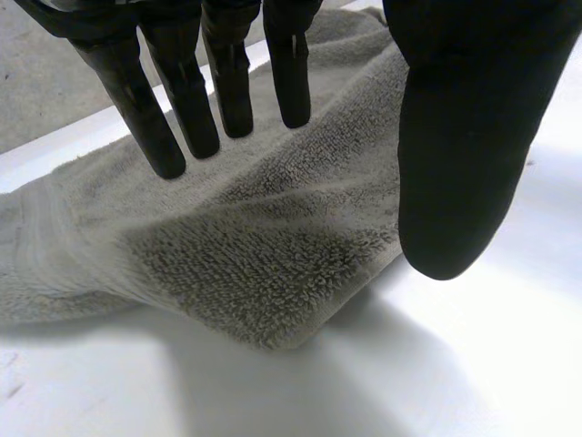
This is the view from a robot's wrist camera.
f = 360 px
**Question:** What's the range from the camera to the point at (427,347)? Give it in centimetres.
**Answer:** 23.2 cm

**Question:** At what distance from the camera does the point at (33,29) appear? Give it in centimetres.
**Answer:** 56.5 cm

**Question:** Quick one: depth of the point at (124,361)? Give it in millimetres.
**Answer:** 259 mm

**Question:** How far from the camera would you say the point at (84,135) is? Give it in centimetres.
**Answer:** 55.4 cm

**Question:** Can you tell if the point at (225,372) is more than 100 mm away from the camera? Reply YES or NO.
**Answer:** YES

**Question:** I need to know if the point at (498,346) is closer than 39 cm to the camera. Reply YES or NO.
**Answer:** YES

